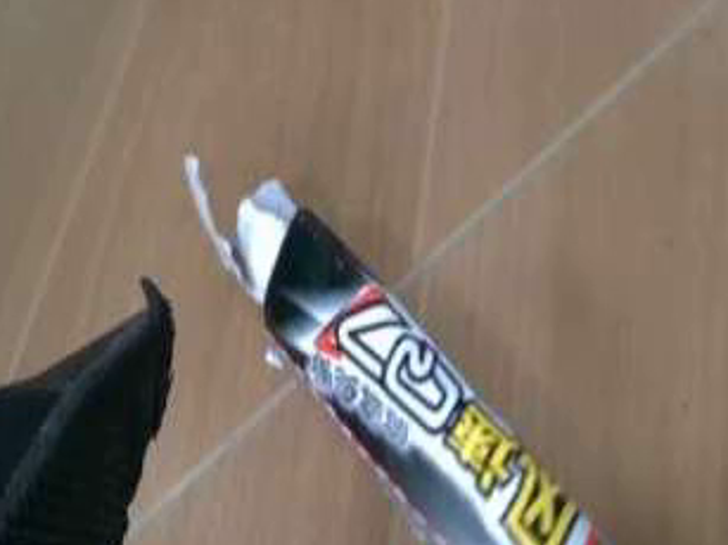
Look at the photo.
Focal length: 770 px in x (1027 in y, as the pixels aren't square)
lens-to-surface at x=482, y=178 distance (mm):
286
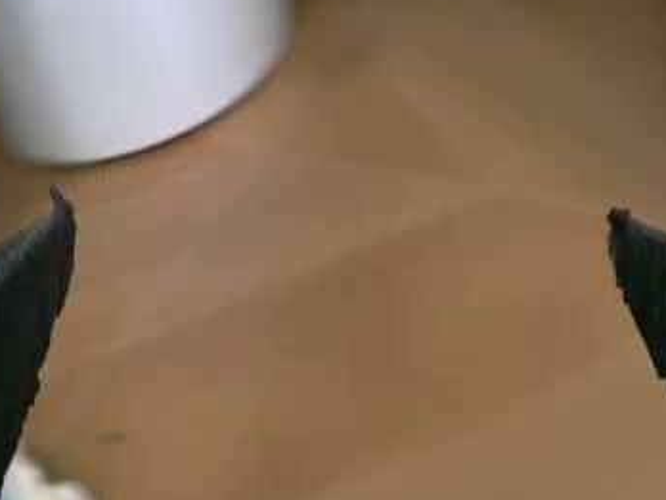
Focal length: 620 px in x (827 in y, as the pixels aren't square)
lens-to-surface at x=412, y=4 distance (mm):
694
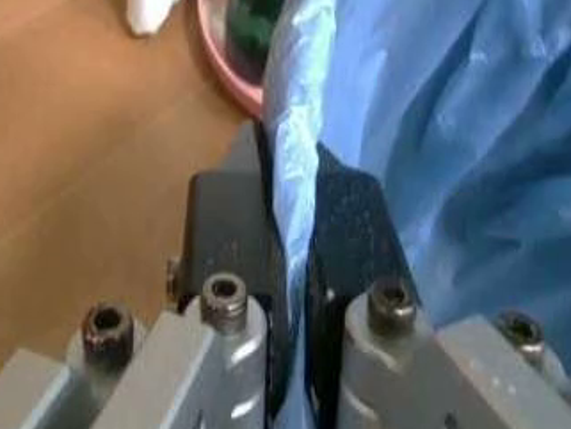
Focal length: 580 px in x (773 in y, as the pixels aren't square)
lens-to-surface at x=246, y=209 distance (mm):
109
